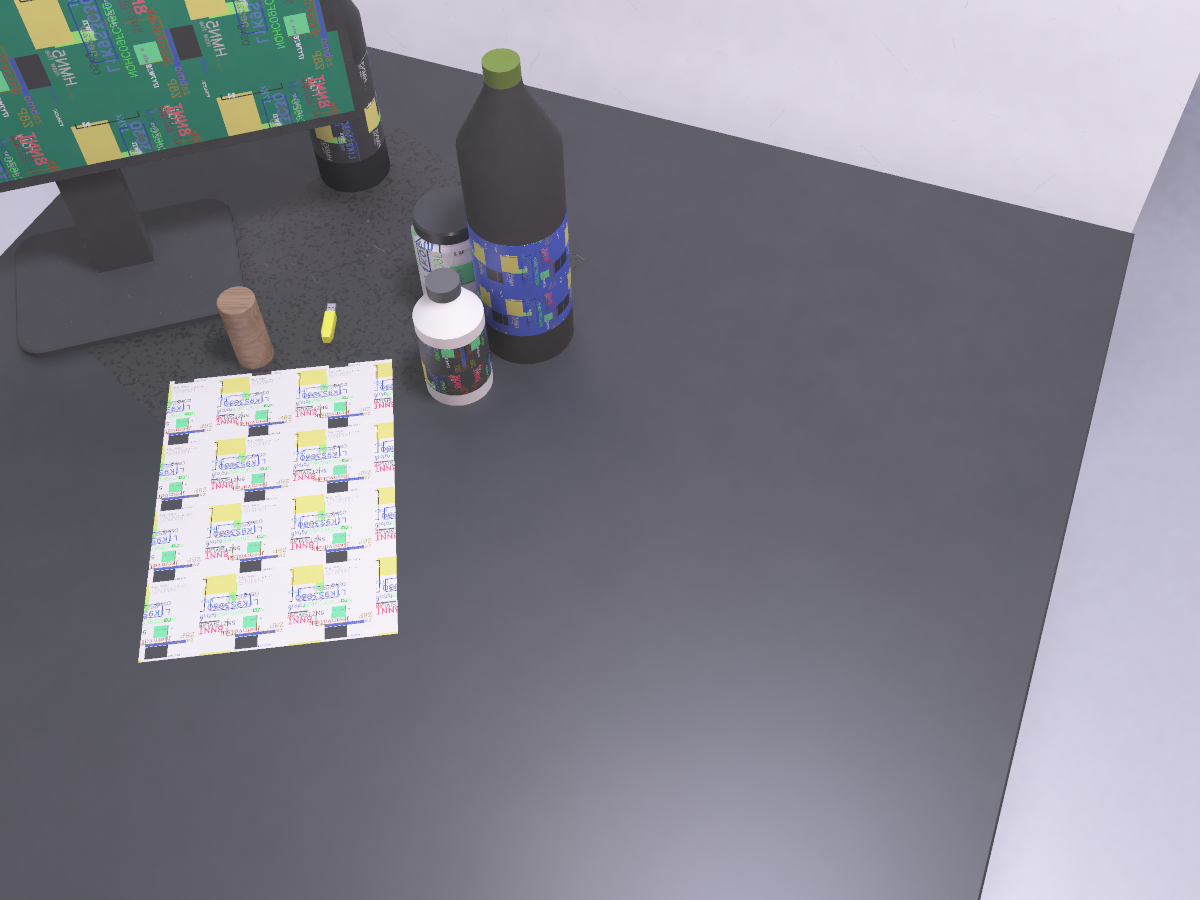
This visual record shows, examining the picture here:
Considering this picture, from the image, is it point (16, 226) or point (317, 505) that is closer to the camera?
point (317, 505)

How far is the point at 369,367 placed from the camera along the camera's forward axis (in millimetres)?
1214

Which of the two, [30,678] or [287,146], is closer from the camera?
[30,678]

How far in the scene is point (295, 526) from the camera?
110.9cm

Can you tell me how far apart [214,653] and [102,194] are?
0.472m

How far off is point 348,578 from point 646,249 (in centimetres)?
46.3

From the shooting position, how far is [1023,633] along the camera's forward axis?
1.031m

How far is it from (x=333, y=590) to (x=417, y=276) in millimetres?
365

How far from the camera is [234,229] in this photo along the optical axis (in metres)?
1.327

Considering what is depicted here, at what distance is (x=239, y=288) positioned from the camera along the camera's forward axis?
1.173 metres

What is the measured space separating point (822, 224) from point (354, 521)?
569 millimetres

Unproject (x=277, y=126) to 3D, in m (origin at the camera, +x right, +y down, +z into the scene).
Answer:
(-0.303, -0.304, 1.199)

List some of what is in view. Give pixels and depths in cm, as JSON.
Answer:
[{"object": "cylinder", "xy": [245, 327], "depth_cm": 117.1}]

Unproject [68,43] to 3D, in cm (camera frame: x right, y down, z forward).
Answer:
(-44.7, -34.2, 107.6)

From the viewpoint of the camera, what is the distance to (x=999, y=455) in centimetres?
113.6

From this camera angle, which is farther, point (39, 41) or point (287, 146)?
point (287, 146)

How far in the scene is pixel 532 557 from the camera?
1.085 metres

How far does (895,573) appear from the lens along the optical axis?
3.500 feet
